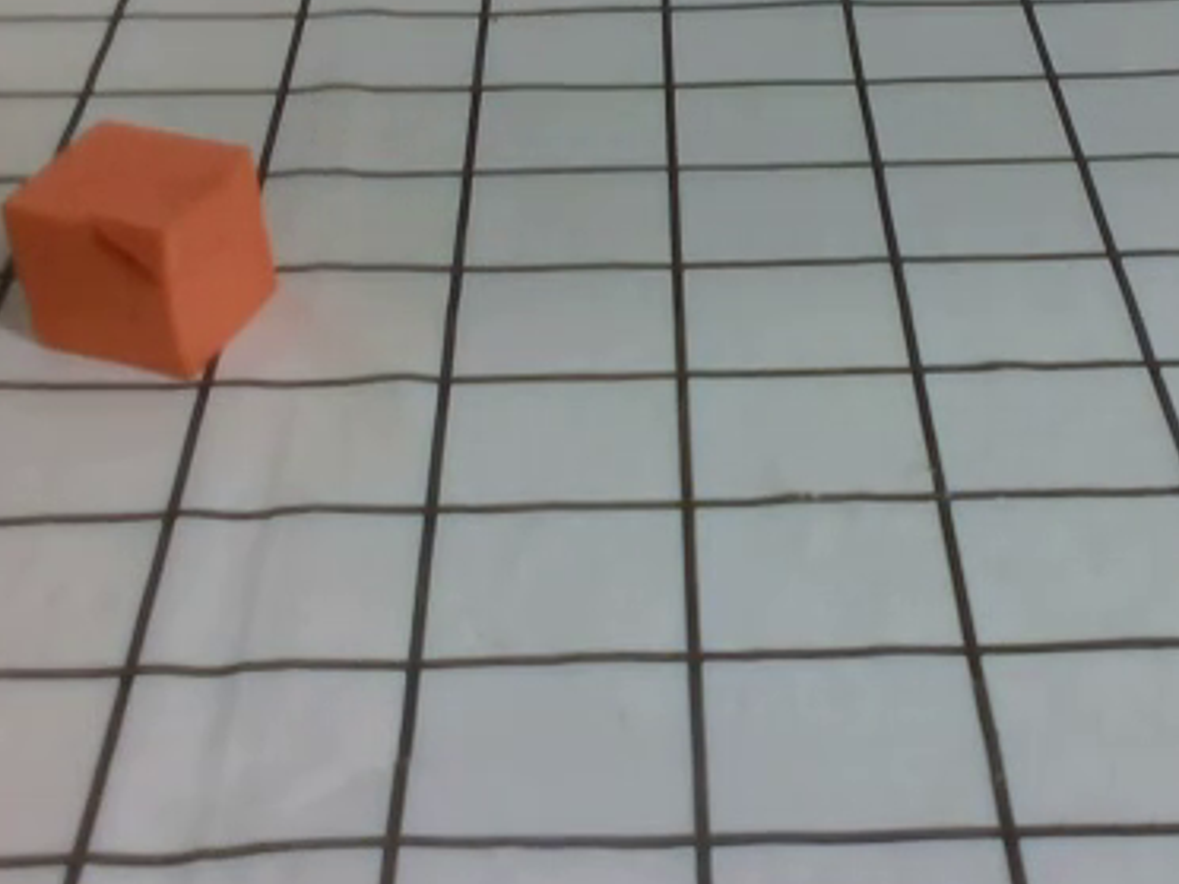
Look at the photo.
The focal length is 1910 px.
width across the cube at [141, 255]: 4.6 centimetres.
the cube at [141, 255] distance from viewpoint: 31.8 centimetres.
